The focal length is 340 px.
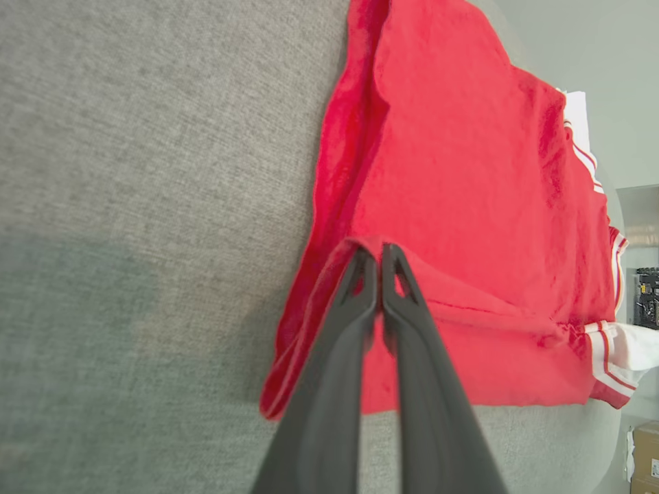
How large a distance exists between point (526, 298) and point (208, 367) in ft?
0.727

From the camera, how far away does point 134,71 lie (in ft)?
0.321

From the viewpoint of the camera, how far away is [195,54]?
0.351 ft

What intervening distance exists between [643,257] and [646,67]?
2.642 meters

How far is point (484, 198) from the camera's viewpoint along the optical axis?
20.5 cm

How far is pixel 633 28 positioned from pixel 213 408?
2.604 feet

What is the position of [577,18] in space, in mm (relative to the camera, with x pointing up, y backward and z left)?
(393, -504, -423)

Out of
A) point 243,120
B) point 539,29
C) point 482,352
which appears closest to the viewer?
point 243,120

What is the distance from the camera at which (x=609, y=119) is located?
69.8 centimetres

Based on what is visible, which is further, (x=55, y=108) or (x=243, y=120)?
(x=243, y=120)

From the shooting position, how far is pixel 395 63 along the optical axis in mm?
156

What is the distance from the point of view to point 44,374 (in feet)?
0.291

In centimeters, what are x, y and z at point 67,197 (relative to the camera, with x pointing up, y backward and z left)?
(1.3, -9.0, 6.6)

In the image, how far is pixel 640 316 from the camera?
197.8 centimetres

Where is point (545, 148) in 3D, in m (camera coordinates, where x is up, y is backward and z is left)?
(0.083, -0.259, -0.181)

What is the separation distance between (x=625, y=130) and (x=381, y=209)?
93.8cm

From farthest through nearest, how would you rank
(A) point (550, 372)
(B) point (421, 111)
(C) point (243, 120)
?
(A) point (550, 372) > (B) point (421, 111) > (C) point (243, 120)

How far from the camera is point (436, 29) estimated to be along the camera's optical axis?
0.601 ft

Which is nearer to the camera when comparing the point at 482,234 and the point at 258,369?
the point at 258,369

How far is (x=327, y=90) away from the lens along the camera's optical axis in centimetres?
13.5

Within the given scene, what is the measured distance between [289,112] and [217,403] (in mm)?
102

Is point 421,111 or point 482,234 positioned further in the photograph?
point 482,234

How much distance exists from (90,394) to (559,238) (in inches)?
12.62
